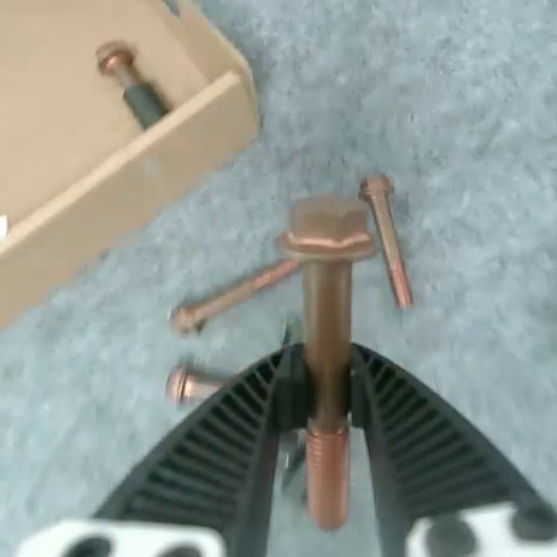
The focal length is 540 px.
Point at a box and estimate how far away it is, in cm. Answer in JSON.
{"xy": [65, 164], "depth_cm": 30.9}
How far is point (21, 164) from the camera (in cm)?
30.8
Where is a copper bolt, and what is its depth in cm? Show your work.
Pixel: (376, 188)
Edges: (373, 176), (396, 303)
Size in pixels = √((396 − 373)² + (303 − 176)²) = 129 px
Physical size ≈ 7.1 cm
Depth = focal length × physical size / size in pixels = 540 × 7.1 / 129 = 29.7 cm
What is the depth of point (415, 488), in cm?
8.3
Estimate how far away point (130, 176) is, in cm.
25.2
